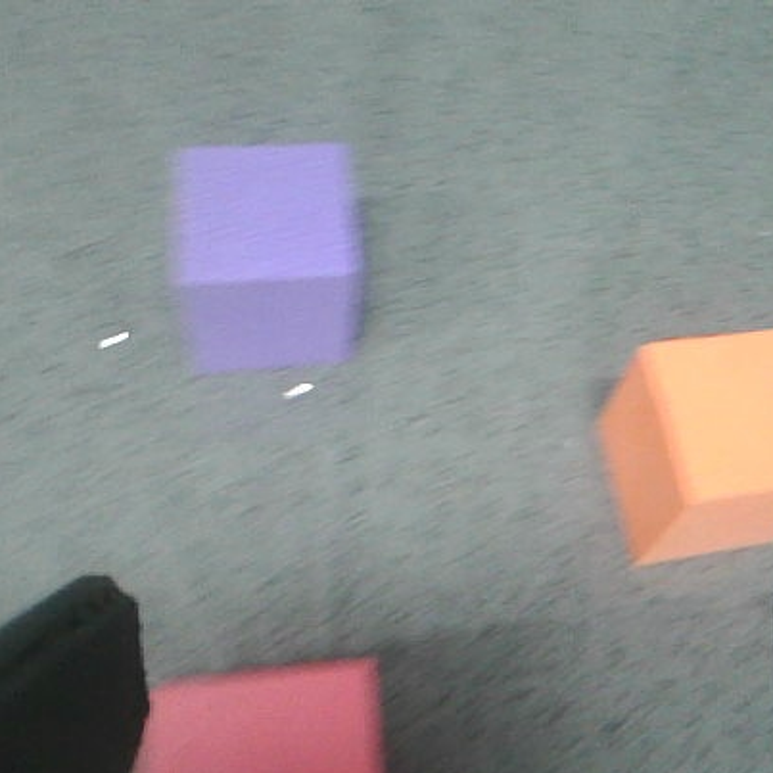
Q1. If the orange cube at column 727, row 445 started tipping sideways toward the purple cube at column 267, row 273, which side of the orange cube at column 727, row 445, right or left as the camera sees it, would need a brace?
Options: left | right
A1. left

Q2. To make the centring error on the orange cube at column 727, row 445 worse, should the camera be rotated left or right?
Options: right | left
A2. left

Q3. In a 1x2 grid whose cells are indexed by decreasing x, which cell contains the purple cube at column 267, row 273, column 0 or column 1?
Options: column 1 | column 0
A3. column 1

